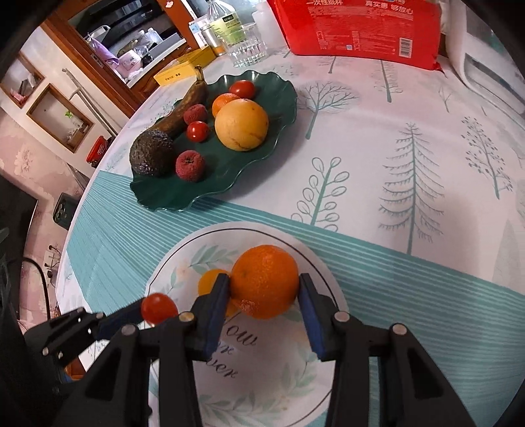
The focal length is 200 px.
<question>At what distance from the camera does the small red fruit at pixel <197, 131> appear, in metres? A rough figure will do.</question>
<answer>0.21 m</answer>
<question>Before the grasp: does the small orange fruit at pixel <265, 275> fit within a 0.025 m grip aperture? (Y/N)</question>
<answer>N</answer>
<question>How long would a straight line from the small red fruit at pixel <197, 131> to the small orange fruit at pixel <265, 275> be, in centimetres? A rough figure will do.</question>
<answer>19 cm</answer>
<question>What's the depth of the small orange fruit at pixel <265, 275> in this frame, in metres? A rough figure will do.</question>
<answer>0.11 m</answer>
